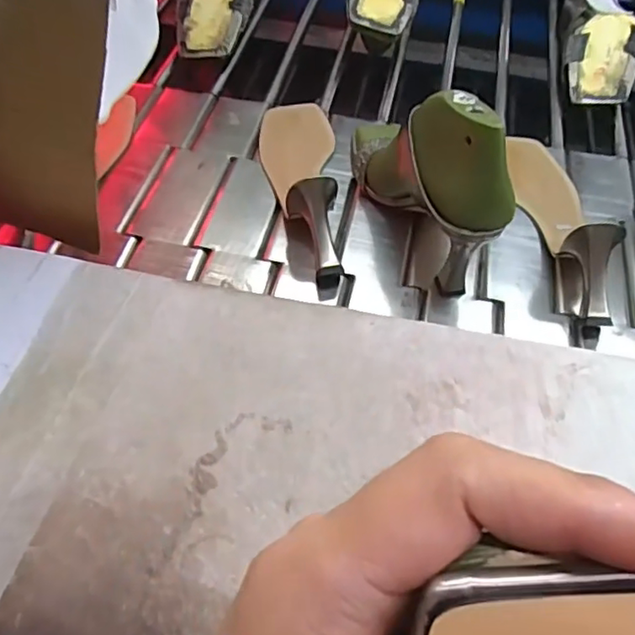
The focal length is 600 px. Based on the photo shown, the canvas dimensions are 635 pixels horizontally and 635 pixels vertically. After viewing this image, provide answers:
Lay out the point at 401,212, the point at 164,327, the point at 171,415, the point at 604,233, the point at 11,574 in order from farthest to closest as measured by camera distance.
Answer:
the point at 401,212, the point at 604,233, the point at 164,327, the point at 171,415, the point at 11,574

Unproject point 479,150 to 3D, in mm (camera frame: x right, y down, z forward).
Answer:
(111, -114, 410)

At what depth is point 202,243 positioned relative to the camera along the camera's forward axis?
54.0cm

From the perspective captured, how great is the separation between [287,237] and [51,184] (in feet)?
0.67

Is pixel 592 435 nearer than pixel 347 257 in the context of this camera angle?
Yes

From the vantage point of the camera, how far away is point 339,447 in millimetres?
372

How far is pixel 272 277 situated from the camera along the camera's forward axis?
518mm

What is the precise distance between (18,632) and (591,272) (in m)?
0.46

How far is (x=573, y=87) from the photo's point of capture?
26.42 inches

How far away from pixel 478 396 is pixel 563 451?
6.0cm

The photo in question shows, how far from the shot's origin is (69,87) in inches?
14.92

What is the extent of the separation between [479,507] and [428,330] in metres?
0.32

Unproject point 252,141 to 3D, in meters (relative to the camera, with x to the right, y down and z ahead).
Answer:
(-0.067, -0.182, 0.621)

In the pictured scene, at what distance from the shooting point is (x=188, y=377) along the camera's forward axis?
1.299ft

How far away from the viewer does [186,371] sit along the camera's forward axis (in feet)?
1.31

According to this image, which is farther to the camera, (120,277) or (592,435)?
(120,277)

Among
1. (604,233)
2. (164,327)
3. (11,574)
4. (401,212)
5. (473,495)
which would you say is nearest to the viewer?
(473,495)

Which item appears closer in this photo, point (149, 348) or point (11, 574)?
point (11, 574)

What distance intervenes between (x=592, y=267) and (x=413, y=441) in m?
0.23

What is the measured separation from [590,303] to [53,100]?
0.42m

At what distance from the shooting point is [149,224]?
0.55 metres

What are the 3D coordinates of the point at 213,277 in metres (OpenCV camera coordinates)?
(-0.089, -0.034, 0.512)

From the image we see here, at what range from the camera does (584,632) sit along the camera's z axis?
0.368 feet
